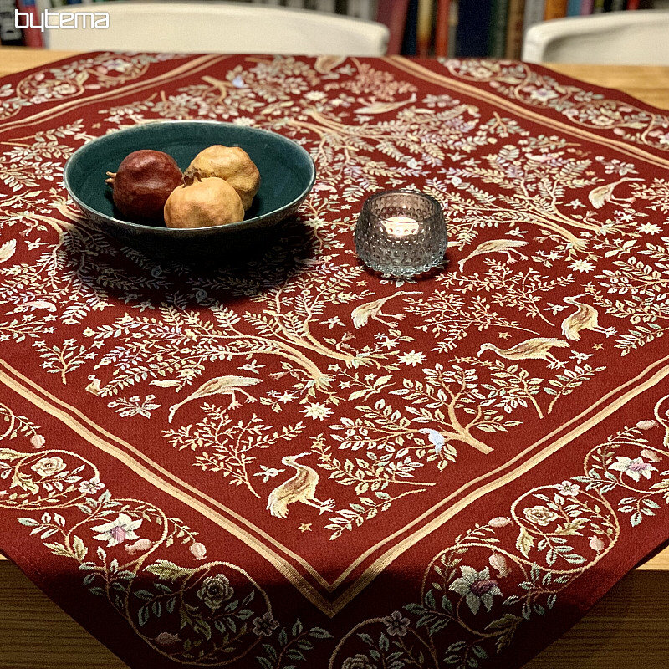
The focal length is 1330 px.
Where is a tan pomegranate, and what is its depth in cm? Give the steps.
Position in the image: (202, 203)
Edges: (165, 206), (241, 201)
Apparent size = √((241 − 165)² + (206 − 201)²) = 76 px
Actual size ≈ 6.6 cm
Depth = focal length × actual size ÷ apparent size = 1330 × 6.6 ÷ 76 = 115.5 cm
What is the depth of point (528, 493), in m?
0.994
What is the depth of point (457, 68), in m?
1.641
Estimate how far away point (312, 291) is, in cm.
119.1
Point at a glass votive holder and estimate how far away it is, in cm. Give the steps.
Position in the image: (400, 233)
Edges: (355, 231), (446, 236)
Apparent size = √((446 − 355)² + (236 − 231)²) = 91 px
Actual size ≈ 8.3 cm
Depth = focal length × actual size ÷ apparent size = 1330 × 8.3 ÷ 91 = 121.3 cm
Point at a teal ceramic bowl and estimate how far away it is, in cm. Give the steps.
Position in the image: (184, 145)
Edges: (66, 186), (312, 186)
Apparent size = 312 − 66 = 246 px
Actual size ≈ 23.2 cm
Depth = focal length × actual size ÷ apparent size = 1330 × 23.2 ÷ 246 = 125.4 cm
